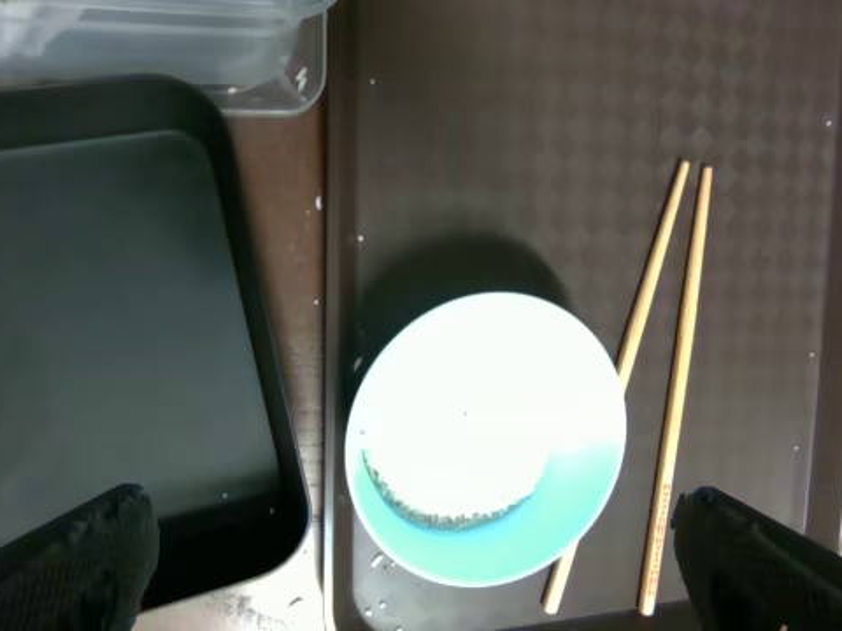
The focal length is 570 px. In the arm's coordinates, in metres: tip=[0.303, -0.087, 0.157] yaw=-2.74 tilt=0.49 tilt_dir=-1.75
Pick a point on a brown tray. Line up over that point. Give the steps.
Brown tray: pixel (521, 107)
Going straight down, the gripper lands at: (307, 371)
Error right in the image ≈ 0.098 m
Error up in the image ≈ 0.123 m
Image right, in the arm's axes = (cos(yaw), sin(yaw)) = (cos(-2.74), sin(-2.74)) = (-0.920, -0.391)
Image up, in the arm's axes = (-sin(yaw), cos(yaw)) = (0.391, -0.920)
Move = error right * image right + error up * image up = 0.098 * (-0.920, -0.391) + 0.123 * (0.391, -0.920) = (-0.042, -0.151) m
Target = tip + move = (0.303, -0.087) + (-0.042, -0.151) = (0.261, -0.238) m
Distance to move = sqrt((-0.042)^2 + (-0.151)^2) = 0.157 m
Lined up already (within 0.02 m)? 0.157 >= 0.02, so no
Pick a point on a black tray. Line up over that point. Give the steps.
Black tray: pixel (57, 309)
Going straight down, the gripper lands at: (307, 371)
Error right in the image ≈ -0.099 m
Error up in the image ≈ 0.028 m
Image right, in the arm's axes = (cos(yaw), sin(yaw)) = (cos(-2.74), sin(-2.74)) = (-0.920, -0.391)
Image up, in the arm's axes = (-sin(yaw), cos(yaw)) = (0.391, -0.920)
Move = error right * image right + error up * image up = -0.099 * (-0.920, -0.391) + 0.028 * (0.391, -0.920) = (0.102, 0.013) m
Target = tip + move = (0.303, -0.087) + (0.102, 0.013) = (0.405, -0.074) m
Distance to move = sqrt(0.102^2 + 0.013^2) = 0.103 m
Lined up already (within 0.02 m)? 0.103 >= 0.02, so no
